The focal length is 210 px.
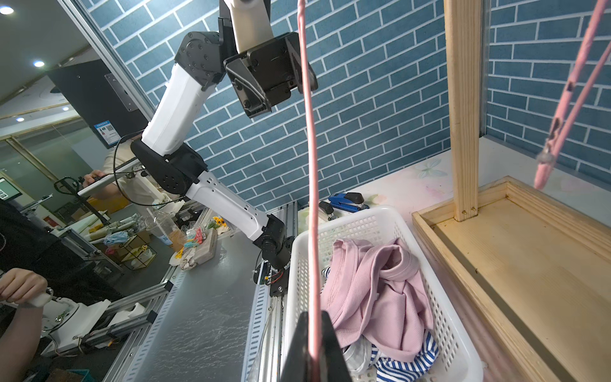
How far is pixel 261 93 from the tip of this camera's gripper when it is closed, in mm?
242

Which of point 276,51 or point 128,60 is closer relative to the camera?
point 276,51

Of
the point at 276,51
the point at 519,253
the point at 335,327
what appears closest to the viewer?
the point at 276,51

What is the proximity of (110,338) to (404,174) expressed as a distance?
3.582ft

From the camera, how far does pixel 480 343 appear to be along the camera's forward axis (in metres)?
0.343

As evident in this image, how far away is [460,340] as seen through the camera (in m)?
0.272

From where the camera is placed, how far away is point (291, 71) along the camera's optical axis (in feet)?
0.903

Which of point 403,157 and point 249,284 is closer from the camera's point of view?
point 249,284

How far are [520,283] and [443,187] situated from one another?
0.307 m

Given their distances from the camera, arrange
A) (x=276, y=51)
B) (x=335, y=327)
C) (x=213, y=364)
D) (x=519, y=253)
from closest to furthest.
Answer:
1. (x=276, y=51)
2. (x=335, y=327)
3. (x=519, y=253)
4. (x=213, y=364)

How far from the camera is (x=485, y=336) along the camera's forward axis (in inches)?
13.69

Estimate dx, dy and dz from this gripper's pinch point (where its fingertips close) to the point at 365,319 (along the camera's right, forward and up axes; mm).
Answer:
(93, 256, -134)

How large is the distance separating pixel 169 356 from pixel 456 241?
2.504 feet

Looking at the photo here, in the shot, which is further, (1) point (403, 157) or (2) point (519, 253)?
(1) point (403, 157)

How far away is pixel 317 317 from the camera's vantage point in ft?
0.267

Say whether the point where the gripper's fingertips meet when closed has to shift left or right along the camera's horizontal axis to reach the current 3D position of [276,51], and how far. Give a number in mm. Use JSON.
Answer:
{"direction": "left", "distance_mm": 40}

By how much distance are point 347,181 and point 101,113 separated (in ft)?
2.842

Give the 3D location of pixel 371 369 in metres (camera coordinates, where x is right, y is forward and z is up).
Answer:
(0.108, 0.369, -0.275)

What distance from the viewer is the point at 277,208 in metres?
0.903

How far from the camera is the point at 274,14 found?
0.598 m

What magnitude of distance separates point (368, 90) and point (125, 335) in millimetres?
1078

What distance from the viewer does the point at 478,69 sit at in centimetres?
36.3

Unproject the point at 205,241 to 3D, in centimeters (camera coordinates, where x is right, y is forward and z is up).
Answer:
(-41.7, 86.6, -16.4)

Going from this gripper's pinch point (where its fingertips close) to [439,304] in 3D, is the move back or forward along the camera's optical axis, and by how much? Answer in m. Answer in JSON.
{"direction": "forward", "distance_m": 0.221}

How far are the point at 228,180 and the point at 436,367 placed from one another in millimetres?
782

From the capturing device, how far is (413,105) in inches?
29.41

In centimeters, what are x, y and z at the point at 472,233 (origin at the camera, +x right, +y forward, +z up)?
(37.4, 48.9, -7.6)
